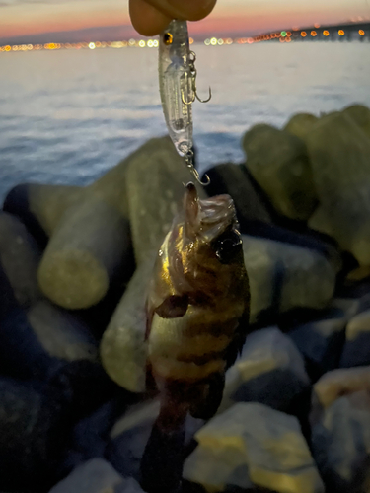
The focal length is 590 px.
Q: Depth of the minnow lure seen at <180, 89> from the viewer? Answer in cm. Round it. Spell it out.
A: Twenty-two centimetres.
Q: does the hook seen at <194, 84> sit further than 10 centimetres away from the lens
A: Yep.
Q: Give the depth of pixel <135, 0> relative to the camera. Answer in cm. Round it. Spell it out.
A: Twenty-three centimetres.
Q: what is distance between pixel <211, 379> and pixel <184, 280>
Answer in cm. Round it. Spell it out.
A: Five centimetres.
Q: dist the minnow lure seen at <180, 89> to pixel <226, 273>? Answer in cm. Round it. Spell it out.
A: Seven centimetres.
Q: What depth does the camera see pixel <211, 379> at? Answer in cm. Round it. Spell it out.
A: Twenty-five centimetres.
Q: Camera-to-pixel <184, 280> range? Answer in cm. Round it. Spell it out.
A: Twenty-three centimetres.
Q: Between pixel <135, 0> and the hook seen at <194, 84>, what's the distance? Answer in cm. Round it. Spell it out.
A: Four centimetres.
